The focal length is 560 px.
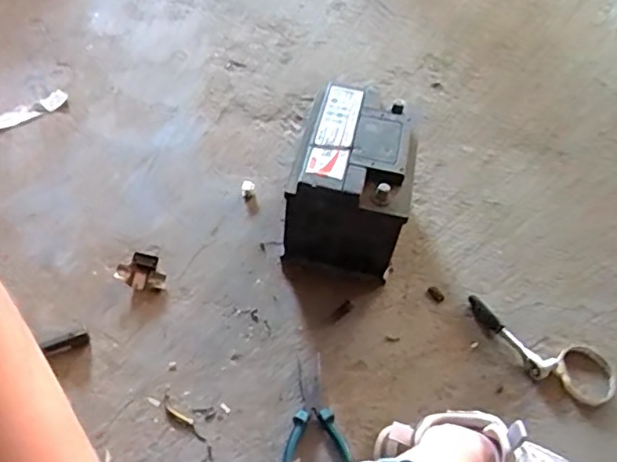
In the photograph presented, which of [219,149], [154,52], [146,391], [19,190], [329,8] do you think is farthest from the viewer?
[329,8]

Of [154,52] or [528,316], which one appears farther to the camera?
[154,52]

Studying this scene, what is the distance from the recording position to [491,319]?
2.677 feet

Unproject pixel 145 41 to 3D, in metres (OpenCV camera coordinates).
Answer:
(-0.359, -0.417, 1.225)

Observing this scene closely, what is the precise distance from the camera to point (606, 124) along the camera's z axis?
3.556 ft

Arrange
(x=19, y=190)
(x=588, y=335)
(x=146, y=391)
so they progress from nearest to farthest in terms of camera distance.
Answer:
1. (x=146, y=391)
2. (x=588, y=335)
3. (x=19, y=190)

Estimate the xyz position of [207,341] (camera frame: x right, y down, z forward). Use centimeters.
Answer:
(-14.3, 15.7, 78.6)

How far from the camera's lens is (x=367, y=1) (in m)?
1.370

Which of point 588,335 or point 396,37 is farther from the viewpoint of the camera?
point 396,37

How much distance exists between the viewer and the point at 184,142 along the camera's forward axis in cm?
103.5

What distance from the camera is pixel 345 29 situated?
1307mm

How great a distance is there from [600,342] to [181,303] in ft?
2.003

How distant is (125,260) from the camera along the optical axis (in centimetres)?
85.6

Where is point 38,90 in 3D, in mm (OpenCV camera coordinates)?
(-533, -278, 1096)

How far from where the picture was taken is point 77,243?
34.44 inches

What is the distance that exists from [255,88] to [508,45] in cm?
56.5

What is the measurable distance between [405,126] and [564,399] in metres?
0.436

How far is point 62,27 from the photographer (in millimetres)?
1195

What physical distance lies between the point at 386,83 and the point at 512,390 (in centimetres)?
66.3

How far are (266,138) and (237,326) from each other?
400 mm

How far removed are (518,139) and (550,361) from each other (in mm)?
470

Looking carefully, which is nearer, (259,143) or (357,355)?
(357,355)

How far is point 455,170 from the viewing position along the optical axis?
1.024 m
